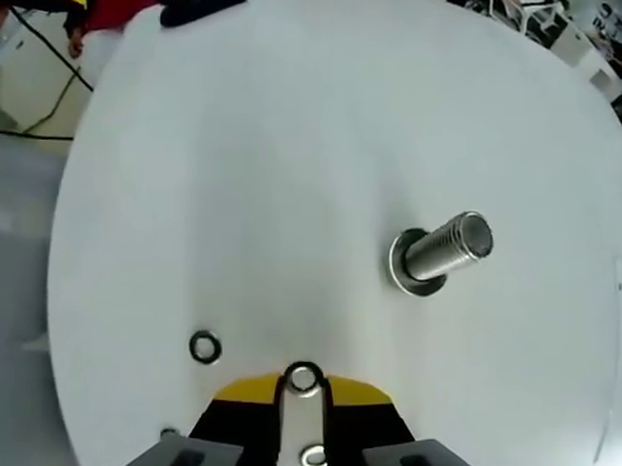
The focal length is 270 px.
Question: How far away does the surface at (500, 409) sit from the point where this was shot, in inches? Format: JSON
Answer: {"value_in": 4.8}

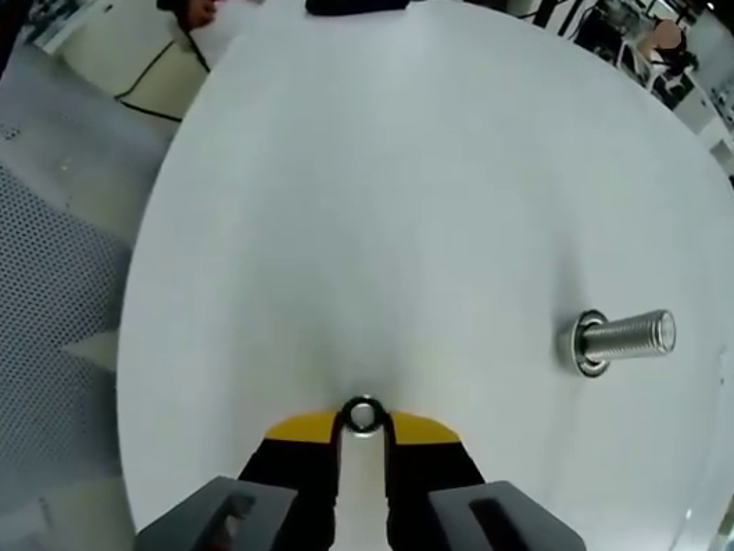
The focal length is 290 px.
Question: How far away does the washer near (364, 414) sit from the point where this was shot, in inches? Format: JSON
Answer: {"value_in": 4.7}

